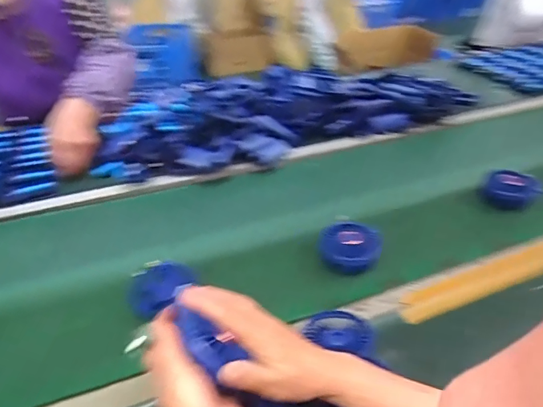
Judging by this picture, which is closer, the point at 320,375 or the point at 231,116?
the point at 320,375

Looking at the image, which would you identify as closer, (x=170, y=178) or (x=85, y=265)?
(x=85, y=265)

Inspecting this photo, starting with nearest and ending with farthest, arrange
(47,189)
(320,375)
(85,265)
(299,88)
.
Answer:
(320,375)
(85,265)
(47,189)
(299,88)

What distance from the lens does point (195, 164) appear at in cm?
85.0

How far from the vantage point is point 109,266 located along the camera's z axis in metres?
0.711

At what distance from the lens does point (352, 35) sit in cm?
189.8

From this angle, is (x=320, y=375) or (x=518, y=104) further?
(x=518, y=104)

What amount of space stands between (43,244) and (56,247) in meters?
0.021

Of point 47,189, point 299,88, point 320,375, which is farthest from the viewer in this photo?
point 299,88

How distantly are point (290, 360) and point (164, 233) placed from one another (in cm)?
41.7

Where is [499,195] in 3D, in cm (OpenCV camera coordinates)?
(41.3, -1.5, 75.5)

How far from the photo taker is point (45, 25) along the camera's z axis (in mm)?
970

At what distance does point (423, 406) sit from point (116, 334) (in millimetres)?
402

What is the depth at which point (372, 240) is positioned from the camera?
0.639 meters

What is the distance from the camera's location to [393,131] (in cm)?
99.9

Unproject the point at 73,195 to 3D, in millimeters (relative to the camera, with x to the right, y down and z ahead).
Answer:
(-369, -15, 809)

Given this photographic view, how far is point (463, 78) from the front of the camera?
1.217 meters

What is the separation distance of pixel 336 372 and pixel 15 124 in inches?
39.66

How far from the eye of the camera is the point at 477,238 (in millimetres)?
718

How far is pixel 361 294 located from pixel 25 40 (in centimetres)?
91.1

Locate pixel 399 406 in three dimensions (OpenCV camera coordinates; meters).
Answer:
(0.119, 0.188, 0.389)

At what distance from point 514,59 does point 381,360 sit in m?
1.216

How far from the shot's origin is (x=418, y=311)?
577 mm
